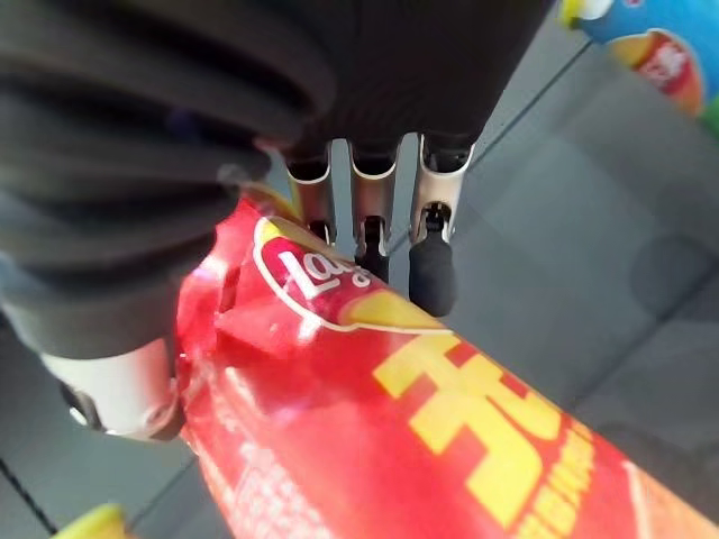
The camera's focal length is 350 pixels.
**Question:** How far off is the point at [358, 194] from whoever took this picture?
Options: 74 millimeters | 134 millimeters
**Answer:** 134 millimeters

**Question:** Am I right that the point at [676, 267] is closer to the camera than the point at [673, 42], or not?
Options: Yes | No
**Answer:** No

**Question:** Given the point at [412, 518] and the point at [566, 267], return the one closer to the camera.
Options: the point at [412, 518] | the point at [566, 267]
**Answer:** the point at [412, 518]

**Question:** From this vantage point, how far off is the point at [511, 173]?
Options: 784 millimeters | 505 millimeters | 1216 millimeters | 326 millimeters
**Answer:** 326 millimeters

